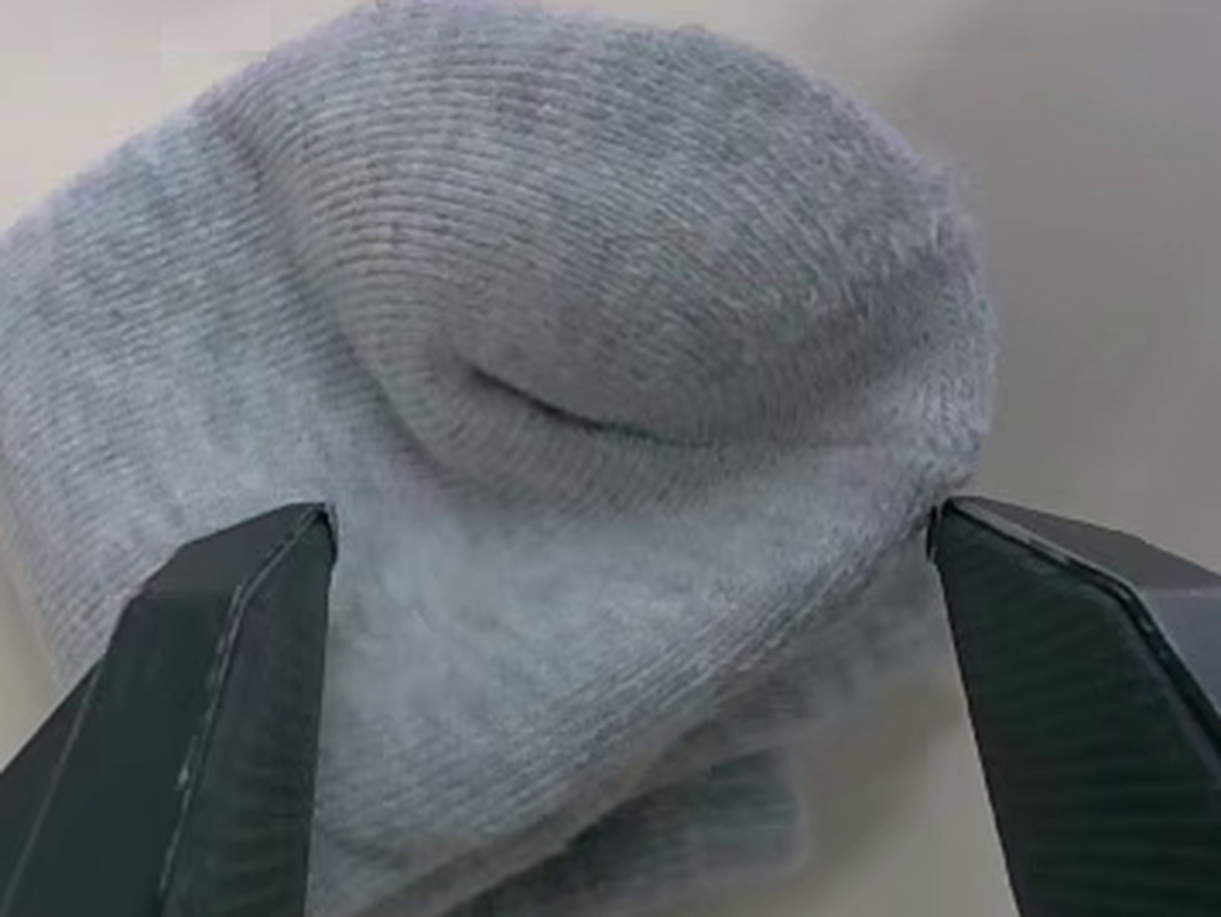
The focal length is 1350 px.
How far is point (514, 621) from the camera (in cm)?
9.9
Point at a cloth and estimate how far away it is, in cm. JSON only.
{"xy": [607, 316], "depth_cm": 9.8}
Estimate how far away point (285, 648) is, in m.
0.082
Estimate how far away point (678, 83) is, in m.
0.098
